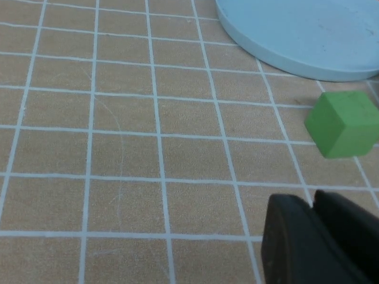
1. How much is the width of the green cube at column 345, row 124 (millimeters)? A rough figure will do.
48 mm
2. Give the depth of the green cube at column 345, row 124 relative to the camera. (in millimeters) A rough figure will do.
285 mm
